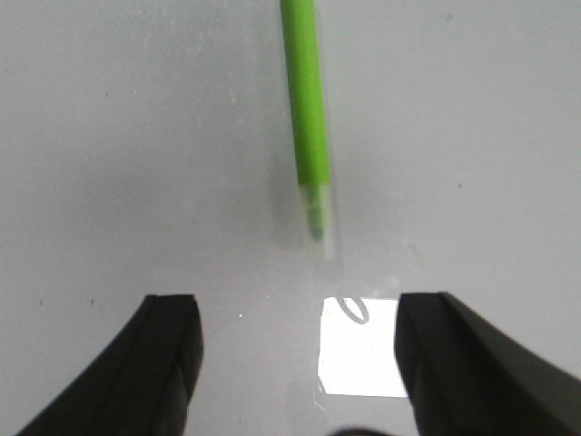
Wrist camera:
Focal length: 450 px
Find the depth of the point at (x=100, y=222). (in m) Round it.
I'd estimate 0.22 metres.
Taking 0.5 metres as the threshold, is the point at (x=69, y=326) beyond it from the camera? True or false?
False.
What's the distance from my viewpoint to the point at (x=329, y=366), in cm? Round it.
22 centimetres, roughly.
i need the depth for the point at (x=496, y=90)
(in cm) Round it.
Roughly 22 centimetres.
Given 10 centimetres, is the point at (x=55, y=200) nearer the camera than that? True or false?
False.
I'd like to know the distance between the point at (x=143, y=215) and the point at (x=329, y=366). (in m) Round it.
Best guess: 0.12 metres.
